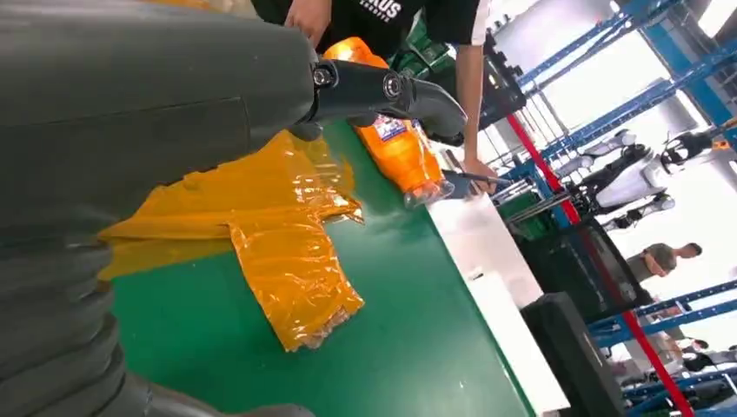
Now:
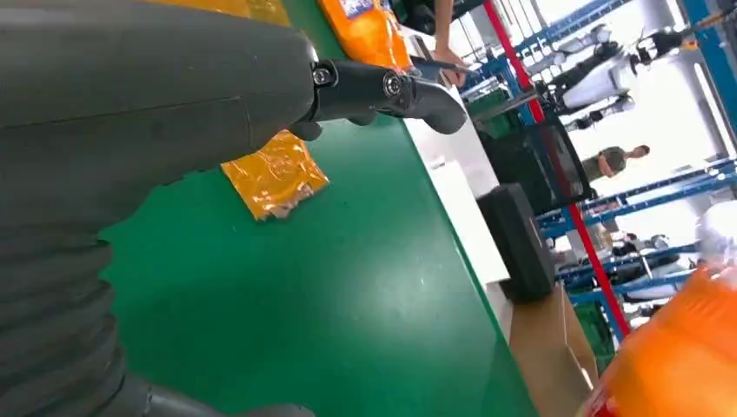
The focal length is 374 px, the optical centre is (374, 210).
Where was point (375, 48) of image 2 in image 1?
[409, 165]
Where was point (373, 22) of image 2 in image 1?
[406, 142]
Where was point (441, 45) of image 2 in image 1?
[471, 157]
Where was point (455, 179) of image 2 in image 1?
[498, 294]
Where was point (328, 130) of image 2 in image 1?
[364, 247]
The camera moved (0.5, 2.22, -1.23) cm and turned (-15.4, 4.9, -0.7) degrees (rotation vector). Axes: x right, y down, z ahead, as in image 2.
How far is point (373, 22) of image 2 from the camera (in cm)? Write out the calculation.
In image 1: (406, 142)
Lens distortion: small
Corrected for the turn = (406, 142) rotated by (15.4, -4.9, 0.7) degrees = (377, 31)
Disparity in y = 31 - 22 = 9 px, too small to triangulate
Depth ≈ 54.9 cm
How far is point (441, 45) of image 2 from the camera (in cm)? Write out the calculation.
In image 1: (471, 157)
Lens distortion: small
Corrected for the turn = (471, 157) rotated by (15.4, -4.9, 0.7) degrees = (445, 51)
Disparity in y = 51 - 45 = 6 px, too small to triangulate
Depth ≈ 98.8 cm
